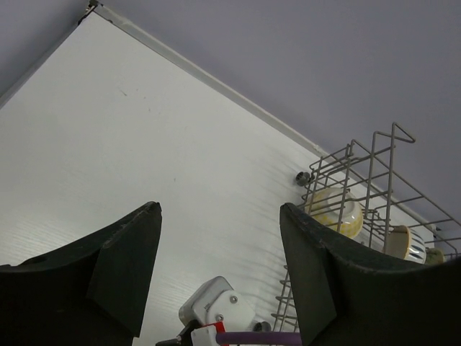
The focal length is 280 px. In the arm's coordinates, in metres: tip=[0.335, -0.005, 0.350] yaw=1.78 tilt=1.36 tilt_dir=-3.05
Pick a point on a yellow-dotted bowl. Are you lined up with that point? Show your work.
Yellow-dotted bowl: pixel (324, 213)
Going straight down, the gripper lands at: (116, 273)
Gap right in the image ≈ 0.332 m
Gap up in the image ≈ 0.116 m
Image right, in the arm's axes = (cos(yaw), sin(yaw)) = (cos(1.78), sin(1.78)) = (-0.208, 0.978)
Image up, in the arm's axes = (-sin(yaw), cos(yaw)) = (-0.978, -0.208)
Move = gap right * image right + gap up * image up = 0.332 * (-0.208, 0.978) + 0.116 * (-0.978, -0.208) = (-0.183, 0.301) m
New position = tip + move = (0.335, -0.005) + (-0.183, 0.301) = (0.152, 0.296) m
Length of the move = sqrt((-0.183)^2 + 0.301^2) = 0.352 m
Lined up (within 0.02 m)? 0.352 >= 0.02, so no
